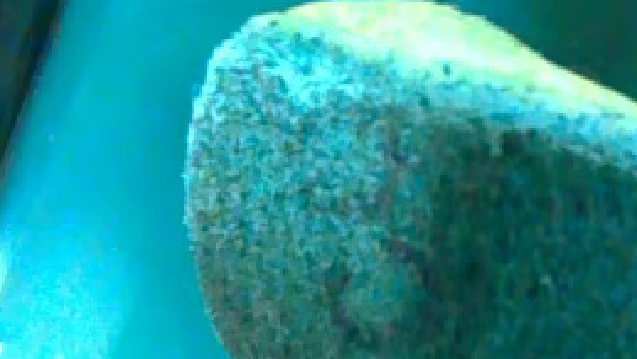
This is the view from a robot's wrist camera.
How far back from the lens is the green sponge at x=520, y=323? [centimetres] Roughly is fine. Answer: Estimated at 6 cm.
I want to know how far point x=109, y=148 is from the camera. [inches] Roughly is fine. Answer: Looks like 10 in.
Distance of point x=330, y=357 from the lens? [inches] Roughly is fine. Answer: I'd say 3 in.
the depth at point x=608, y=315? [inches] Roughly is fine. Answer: Close to 2 in.
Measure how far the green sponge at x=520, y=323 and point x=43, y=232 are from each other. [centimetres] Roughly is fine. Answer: Roughly 21 cm in a straight line.
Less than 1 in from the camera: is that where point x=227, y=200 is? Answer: Nope
